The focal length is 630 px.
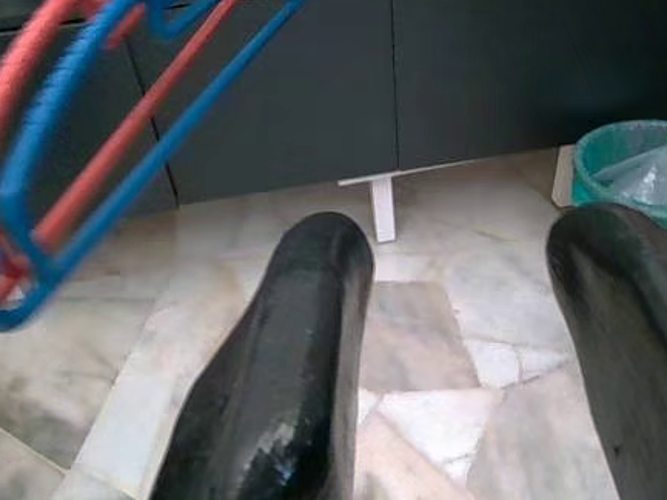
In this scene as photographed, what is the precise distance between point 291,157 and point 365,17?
23.7 cm

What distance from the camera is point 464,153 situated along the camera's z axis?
100.7 centimetres

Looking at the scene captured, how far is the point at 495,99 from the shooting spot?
37.24 inches

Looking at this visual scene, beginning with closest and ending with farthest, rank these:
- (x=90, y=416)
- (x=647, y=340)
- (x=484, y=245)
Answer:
(x=647, y=340), (x=90, y=416), (x=484, y=245)

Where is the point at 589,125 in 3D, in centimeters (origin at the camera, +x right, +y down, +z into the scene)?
(42.4, -20.7, 100.6)

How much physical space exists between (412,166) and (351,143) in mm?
113

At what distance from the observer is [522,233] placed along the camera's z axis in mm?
1178

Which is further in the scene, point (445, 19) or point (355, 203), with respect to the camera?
point (355, 203)

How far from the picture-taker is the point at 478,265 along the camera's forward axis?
44.12 inches

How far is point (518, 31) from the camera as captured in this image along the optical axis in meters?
0.88

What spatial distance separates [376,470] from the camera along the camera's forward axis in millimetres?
838

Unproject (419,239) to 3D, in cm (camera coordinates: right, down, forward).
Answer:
(16.8, -2.2, 119.3)

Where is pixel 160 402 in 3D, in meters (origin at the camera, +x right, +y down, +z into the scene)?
(-0.263, 0.233, 0.963)

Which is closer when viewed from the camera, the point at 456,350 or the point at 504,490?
the point at 504,490

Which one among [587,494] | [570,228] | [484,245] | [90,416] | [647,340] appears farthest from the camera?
[484,245]

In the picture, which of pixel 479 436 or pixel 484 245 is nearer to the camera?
pixel 479 436

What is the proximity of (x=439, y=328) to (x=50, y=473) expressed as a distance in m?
0.62

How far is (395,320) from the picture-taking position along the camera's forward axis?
1041 millimetres

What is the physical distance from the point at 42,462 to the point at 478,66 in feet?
2.81

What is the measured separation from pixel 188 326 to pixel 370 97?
495mm

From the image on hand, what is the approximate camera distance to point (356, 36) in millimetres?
856

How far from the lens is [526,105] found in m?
0.96

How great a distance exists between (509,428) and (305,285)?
0.87 meters
